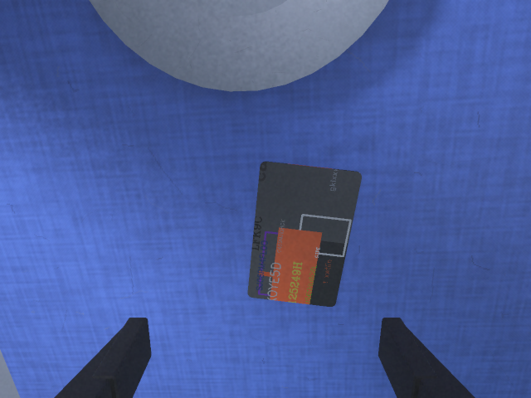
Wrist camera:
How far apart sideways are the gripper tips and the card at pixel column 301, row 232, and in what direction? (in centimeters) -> The TCP must translate sideways to align with the card at pixel column 301, row 232, by 2.1 cm to the right.
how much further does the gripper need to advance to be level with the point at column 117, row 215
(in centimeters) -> Counting only the direction the gripper points, the point at column 117, row 215 is ahead of the jaw tips by 7.5 cm.
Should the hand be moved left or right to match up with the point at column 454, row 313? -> To line up with the point at column 454, row 313, the gripper must shift right.
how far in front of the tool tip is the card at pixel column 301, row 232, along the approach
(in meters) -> Looking down the gripper's axis, the fingertips are behind the card at pixel column 301, row 232 by 0.069 m.
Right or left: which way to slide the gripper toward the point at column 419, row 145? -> The point at column 419, row 145 is positioned to the gripper's right.
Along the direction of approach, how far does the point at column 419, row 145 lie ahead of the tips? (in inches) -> Depth-wise, along the approach, the point at column 419, row 145 lies in front of the fingers by 2.5 in.
